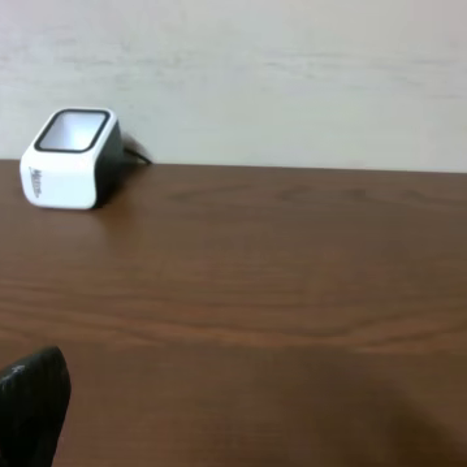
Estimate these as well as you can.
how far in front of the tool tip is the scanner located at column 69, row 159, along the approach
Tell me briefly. Looks like 15.0 inches.
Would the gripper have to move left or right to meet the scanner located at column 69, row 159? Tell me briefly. It's left for the scanner located at column 69, row 159.
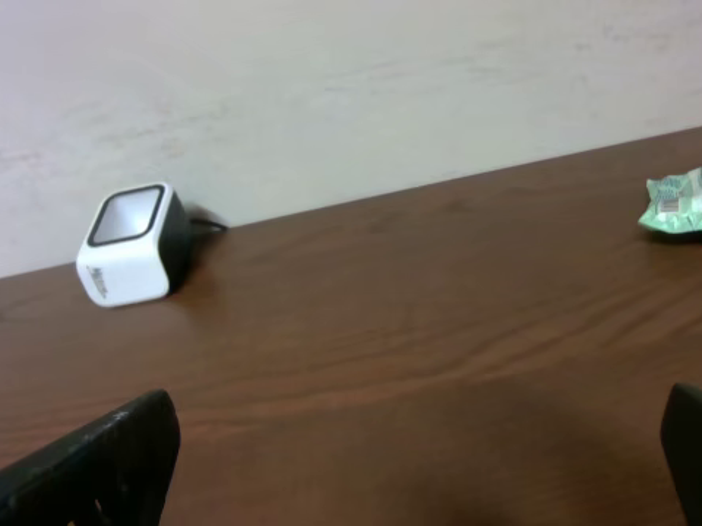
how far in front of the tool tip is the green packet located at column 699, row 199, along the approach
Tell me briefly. Looks like 12.6 inches.
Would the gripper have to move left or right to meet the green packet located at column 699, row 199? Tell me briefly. It's right for the green packet located at column 699, row 199.
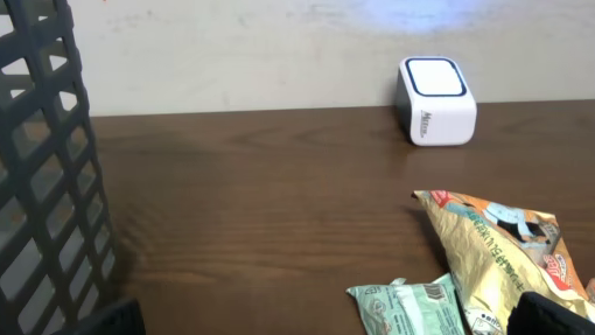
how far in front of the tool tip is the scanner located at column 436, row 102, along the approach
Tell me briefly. Looks like 15.6 inches.
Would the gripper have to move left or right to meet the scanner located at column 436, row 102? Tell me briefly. It's right for the scanner located at column 436, row 102.
